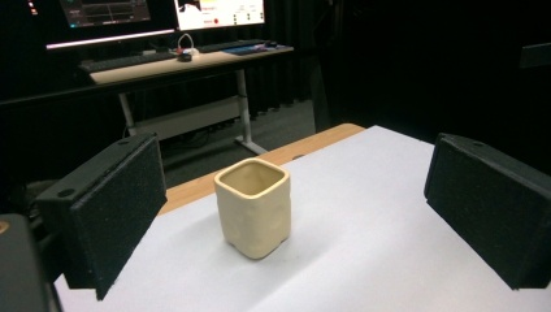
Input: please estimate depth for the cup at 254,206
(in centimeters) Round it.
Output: 33 centimeters
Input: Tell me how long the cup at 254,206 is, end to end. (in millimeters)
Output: 138 millimeters
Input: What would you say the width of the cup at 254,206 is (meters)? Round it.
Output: 0.09 meters
